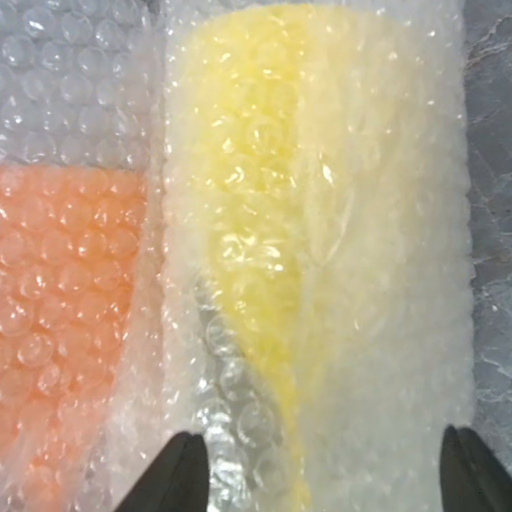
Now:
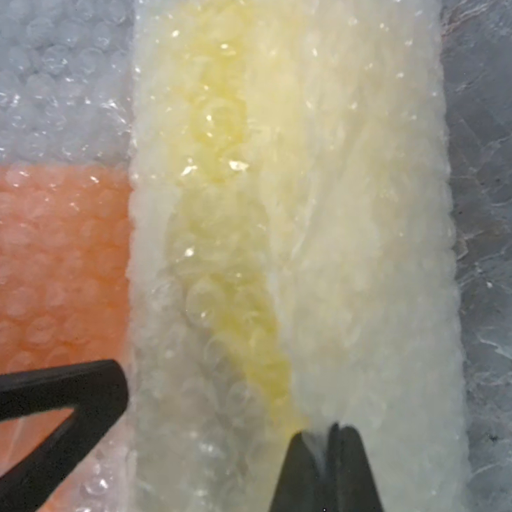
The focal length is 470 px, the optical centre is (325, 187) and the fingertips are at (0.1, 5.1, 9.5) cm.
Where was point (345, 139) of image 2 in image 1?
[380, 159]
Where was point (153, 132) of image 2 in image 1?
[197, 142]
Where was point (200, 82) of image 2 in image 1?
[247, 101]
